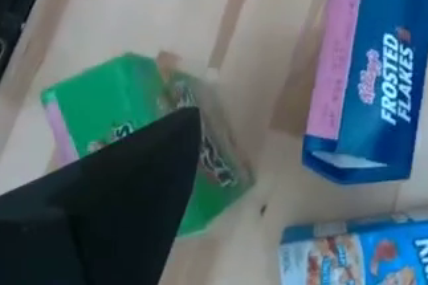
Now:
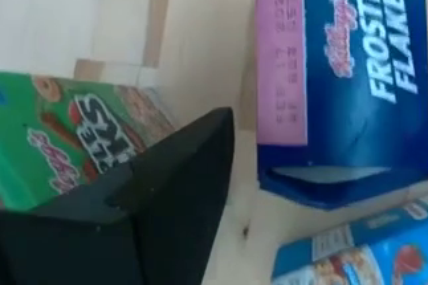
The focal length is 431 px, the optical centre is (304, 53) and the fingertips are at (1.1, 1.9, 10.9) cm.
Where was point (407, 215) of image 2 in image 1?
[391, 219]
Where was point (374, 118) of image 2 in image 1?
[380, 132]
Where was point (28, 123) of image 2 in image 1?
[157, 94]
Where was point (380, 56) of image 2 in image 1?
[391, 95]
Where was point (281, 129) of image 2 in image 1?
[323, 127]
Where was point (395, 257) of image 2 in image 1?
[376, 247]
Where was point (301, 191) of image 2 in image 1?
[325, 169]
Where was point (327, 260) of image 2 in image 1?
[325, 238]
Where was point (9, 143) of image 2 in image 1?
[149, 104]
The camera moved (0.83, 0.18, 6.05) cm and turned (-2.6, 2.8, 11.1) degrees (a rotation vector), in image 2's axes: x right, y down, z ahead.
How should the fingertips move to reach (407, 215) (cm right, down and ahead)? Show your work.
In image 1: (391, 219)
Lens distortion: small
With the camera's turn undone = (391, 219) rotated by (2.6, -2.8, -11.1) degrees = (396, 178)
Parallax in y = 178 - 215 = -37 px
Pixels from centre = 178 - 53 = 125 px
Depth = (focal length × move down - pixels from centre × move ahead) / parallax = (431 × 0.18 - 125 × 6.05) / (-37) = (77.58 - 756.25) / (-37) = -678.67 / (-37) = 18.3 cm
Right of the camera = (x - centre x) × depth / focal length = (407 - 304) × 18.3 / 431 = 4.4 cm
Down from the camera = (y - centre y) × depth / focal length = (215 - 53) × 18.3 / 431 = 6.9 cm
Offset = (right, down, depth) - fingertips = (4.4, 6.9, 18.3) - (1.1, 1.9, 10.9) = (3.3, 5.0, 7.4) cm
Between the fingers? no
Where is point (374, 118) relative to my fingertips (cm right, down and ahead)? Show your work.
In image 1: (380, 132)
Lens distortion: small
With the camera's turn undone = (380, 132) rotated by (2.6, -2.8, -11.1) degrees = (370, 98)
Parallax in y = 98 - 118 = -20 px
Pixels from centre = 98 - 53 = 45 px
Depth = (focal length × move down - pixels from centre × move ahead) / parallax = (431 × 0.18 - 45 × 6.05) / (-20) = (77.58 - 272.25) / (-20) = -194.67 / (-20) = 9.7 cm
Right of the camera = (x - centre x) × depth / focal length = (374 - 304) × 9.7 / 431 = 1.6 cm
Down from the camera = (y - centre y) × depth / focal length = (118 - 53) × 9.7 / 431 = 1.5 cm
Offset = (right, down, depth) - fingertips = (1.6, 1.5, 9.7) - (1.1, 1.9, 10.9) = (0.5, -0.4, -1.2) cm
Between the fingers? yes
